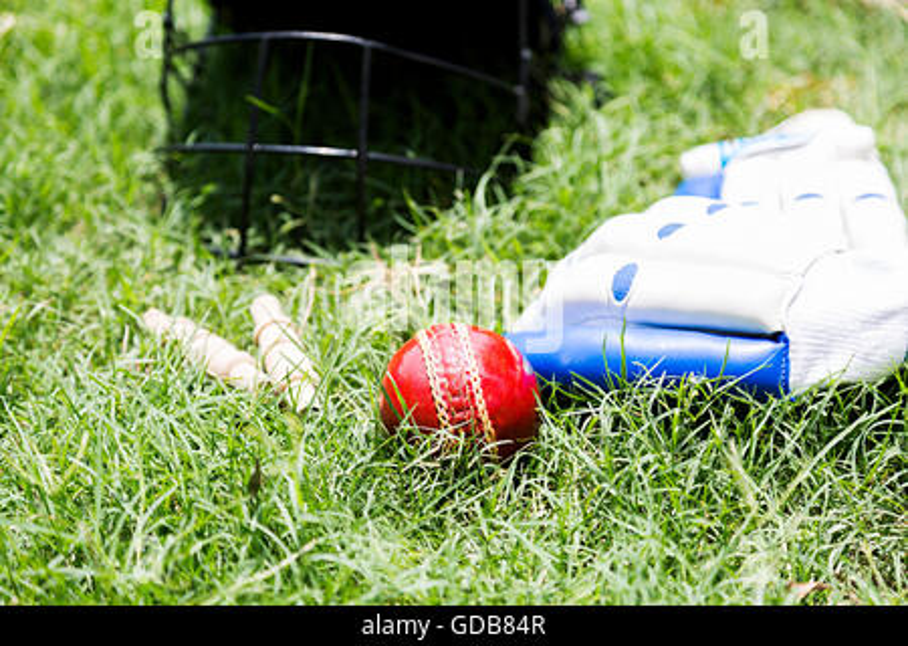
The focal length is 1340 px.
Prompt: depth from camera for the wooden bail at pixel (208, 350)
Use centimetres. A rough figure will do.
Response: 70 cm

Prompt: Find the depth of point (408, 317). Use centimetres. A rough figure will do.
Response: 73 cm

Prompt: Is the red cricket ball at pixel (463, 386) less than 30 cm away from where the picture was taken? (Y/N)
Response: N

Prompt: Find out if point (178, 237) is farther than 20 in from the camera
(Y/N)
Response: Y

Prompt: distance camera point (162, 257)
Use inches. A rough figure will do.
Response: 32 in

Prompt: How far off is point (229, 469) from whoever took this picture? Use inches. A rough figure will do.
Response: 24 in

